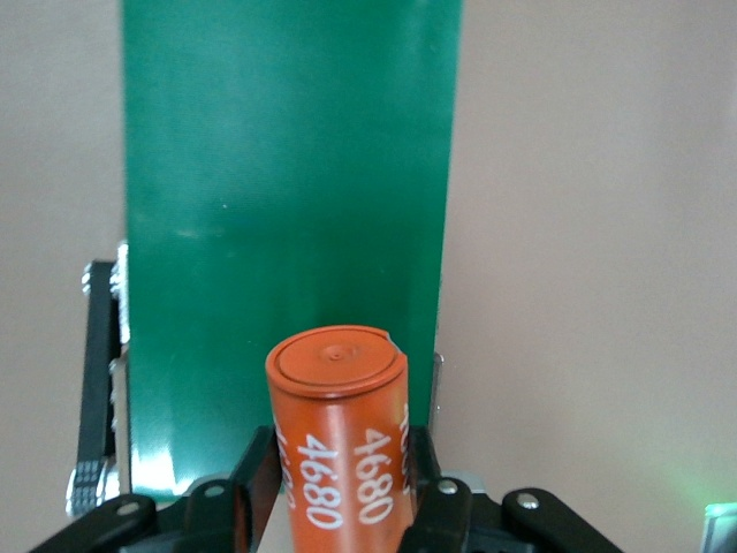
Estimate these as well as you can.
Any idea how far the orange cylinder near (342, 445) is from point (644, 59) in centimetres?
34.8 cm
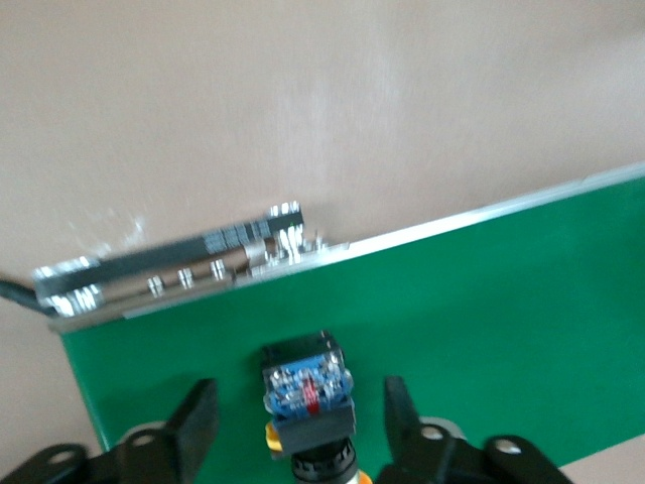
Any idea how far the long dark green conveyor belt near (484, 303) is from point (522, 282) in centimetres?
2.3 cm
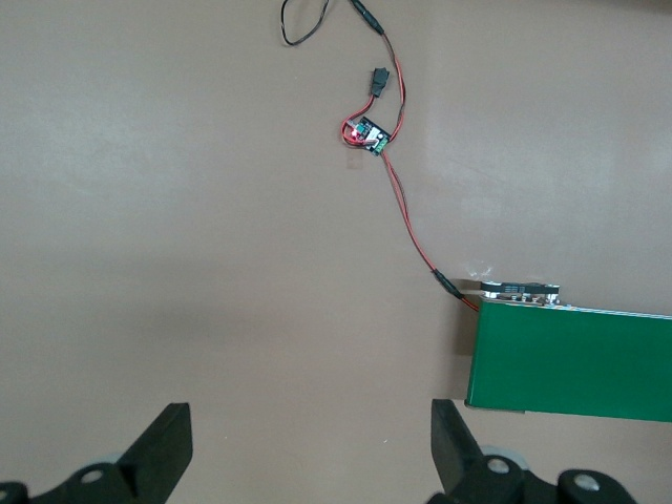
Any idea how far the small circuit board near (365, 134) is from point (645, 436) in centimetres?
64.8 cm
